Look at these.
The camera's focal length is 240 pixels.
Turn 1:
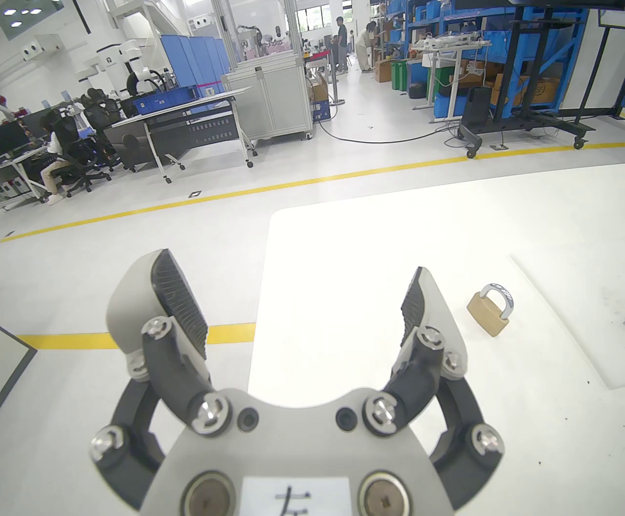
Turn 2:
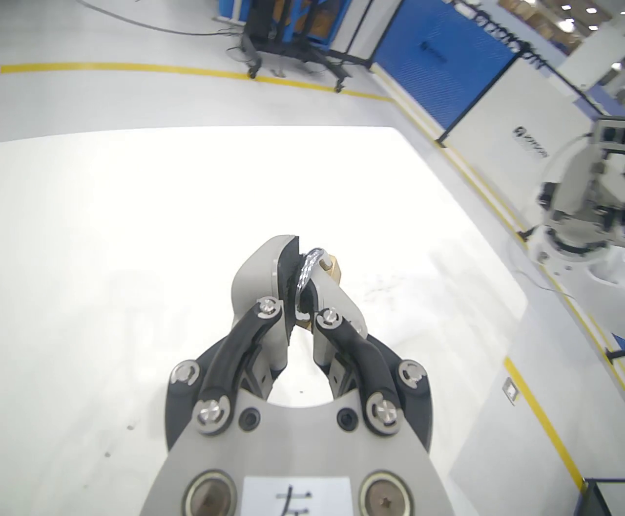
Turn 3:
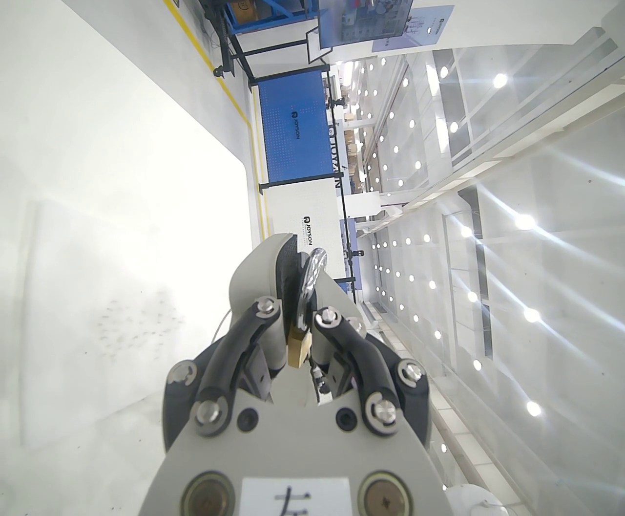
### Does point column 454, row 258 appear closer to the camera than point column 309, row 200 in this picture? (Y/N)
N.

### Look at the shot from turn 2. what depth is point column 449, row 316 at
40 cm.

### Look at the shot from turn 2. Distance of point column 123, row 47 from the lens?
138 cm.

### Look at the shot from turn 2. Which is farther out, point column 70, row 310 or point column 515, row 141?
Point column 515, row 141.

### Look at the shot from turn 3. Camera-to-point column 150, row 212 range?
31 cm.

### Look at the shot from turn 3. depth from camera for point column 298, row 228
323 cm.

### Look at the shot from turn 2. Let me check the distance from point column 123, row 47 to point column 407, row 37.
292 cm.

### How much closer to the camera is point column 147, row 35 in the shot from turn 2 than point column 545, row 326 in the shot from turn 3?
210 cm.

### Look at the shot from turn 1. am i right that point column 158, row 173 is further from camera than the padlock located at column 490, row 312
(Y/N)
Y.

